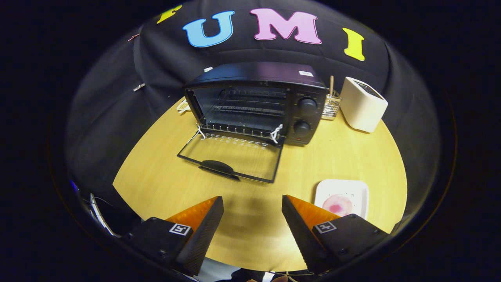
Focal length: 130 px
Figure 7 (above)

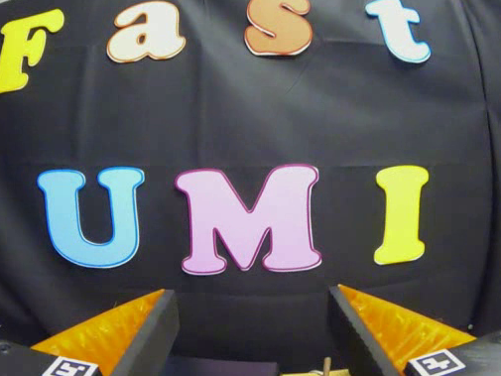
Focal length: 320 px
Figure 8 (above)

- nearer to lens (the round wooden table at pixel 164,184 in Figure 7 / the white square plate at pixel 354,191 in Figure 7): white square plate
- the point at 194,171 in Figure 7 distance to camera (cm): 33
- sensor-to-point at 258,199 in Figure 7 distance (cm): 27
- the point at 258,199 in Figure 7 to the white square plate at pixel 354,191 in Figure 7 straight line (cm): 24
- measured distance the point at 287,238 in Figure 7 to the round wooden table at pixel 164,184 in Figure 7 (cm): 38
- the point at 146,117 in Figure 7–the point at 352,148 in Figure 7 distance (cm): 113
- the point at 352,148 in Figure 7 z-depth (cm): 31
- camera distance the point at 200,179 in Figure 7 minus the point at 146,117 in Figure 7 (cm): -33
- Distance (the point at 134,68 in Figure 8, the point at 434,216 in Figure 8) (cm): 106
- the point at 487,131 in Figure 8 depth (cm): 90
